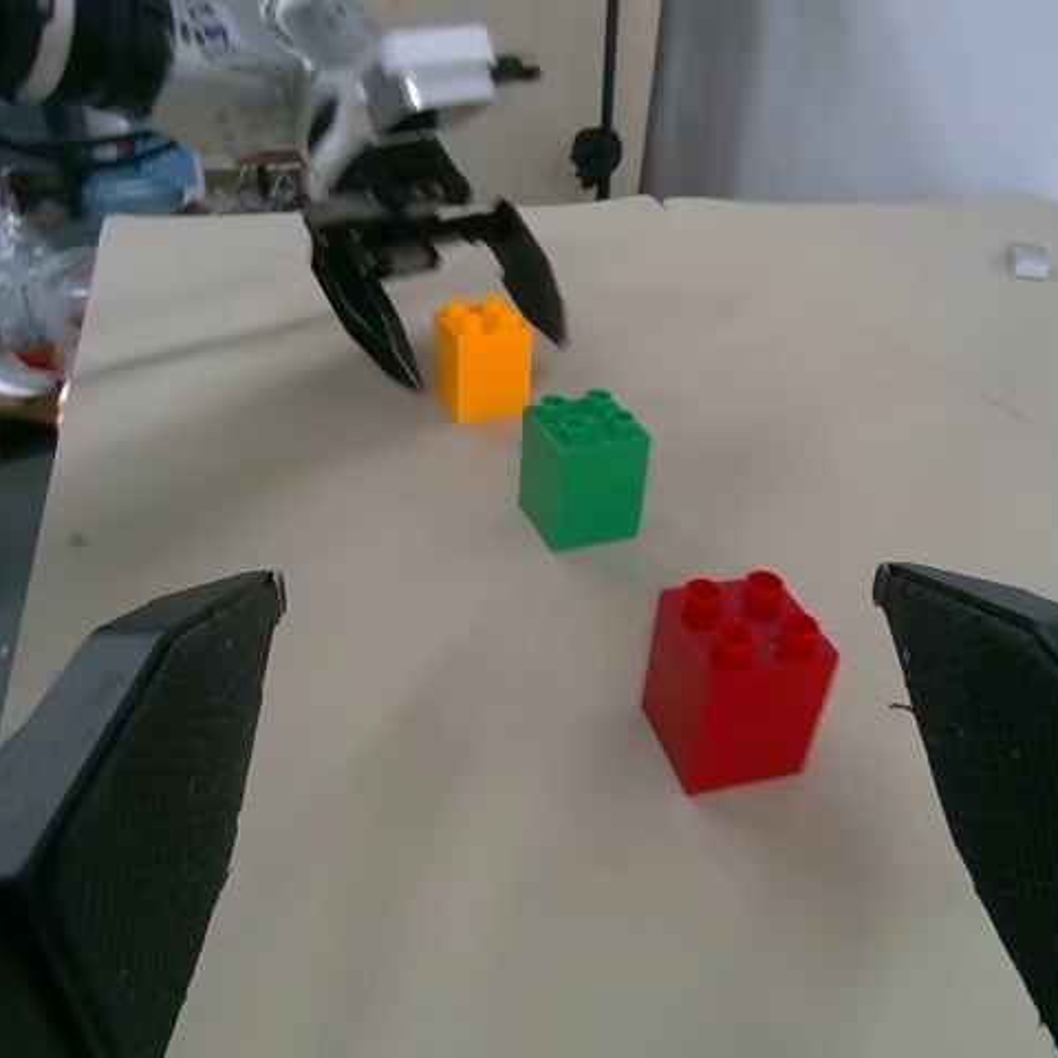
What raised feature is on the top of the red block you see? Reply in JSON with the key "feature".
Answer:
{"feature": "round studs"}
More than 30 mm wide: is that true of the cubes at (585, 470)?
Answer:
Yes.
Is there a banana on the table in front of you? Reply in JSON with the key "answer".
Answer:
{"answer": "no"}
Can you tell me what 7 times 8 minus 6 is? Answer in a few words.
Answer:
It is 50.
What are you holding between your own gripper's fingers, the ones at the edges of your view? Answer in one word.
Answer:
Nothing
